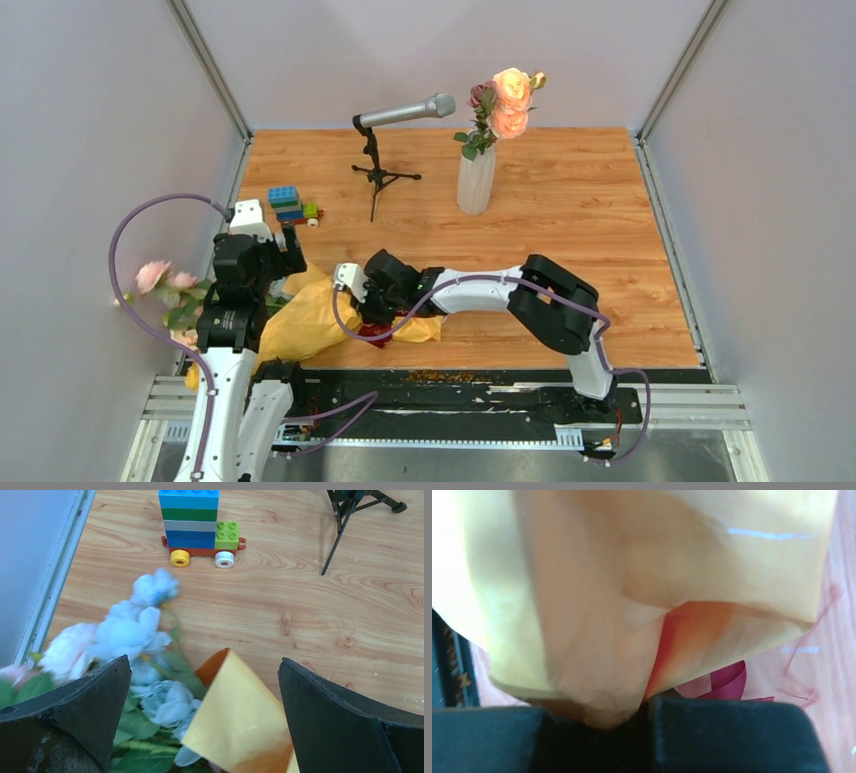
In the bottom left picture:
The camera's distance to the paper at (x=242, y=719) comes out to 215 mm.
